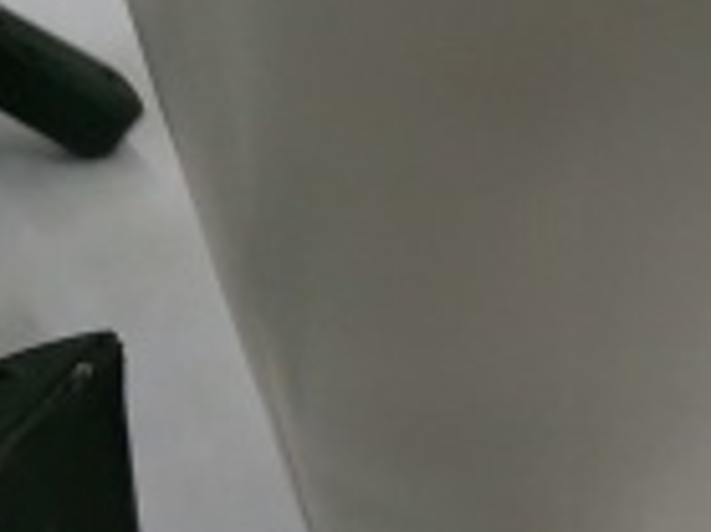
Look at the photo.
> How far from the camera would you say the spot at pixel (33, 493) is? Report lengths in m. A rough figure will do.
0.08
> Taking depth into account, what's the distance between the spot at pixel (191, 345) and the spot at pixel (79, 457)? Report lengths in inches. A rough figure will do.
6
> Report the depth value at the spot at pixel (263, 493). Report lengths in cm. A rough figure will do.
22
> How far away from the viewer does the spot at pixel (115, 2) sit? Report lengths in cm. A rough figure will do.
33
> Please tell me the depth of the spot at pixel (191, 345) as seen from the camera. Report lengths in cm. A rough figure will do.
25
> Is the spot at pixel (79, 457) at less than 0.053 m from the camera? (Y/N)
N
